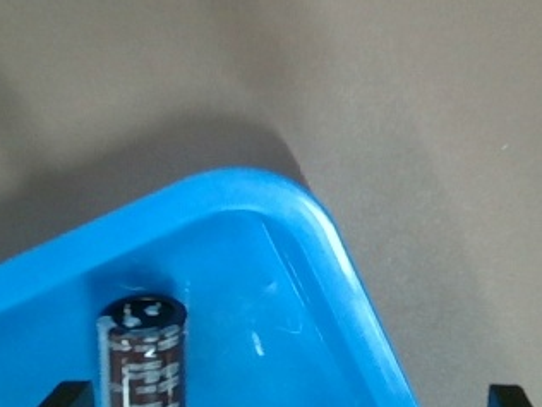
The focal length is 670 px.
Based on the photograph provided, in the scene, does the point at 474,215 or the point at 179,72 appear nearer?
the point at 179,72

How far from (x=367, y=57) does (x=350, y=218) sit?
61 millimetres

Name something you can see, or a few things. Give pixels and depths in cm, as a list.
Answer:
- tray (354,273): 22.6 cm
- capacitor (143,373): 23.4 cm

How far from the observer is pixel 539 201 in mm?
258

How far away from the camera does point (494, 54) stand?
23.5 cm

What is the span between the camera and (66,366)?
260 mm

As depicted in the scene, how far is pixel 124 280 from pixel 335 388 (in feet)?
0.320

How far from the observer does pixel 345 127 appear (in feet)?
0.788

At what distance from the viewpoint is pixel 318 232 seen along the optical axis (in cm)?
21.8

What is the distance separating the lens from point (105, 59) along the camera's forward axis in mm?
224

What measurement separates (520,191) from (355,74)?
8.3cm

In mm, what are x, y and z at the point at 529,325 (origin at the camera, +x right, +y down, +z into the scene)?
(111, 52, 278)

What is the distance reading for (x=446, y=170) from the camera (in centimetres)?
25.0

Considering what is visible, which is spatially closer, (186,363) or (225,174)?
(225,174)

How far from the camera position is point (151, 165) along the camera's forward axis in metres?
0.238

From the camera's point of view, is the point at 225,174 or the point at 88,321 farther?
the point at 88,321

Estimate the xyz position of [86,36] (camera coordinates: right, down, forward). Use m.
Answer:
(-0.060, -0.055, 0.221)

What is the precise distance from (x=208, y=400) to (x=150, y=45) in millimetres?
141
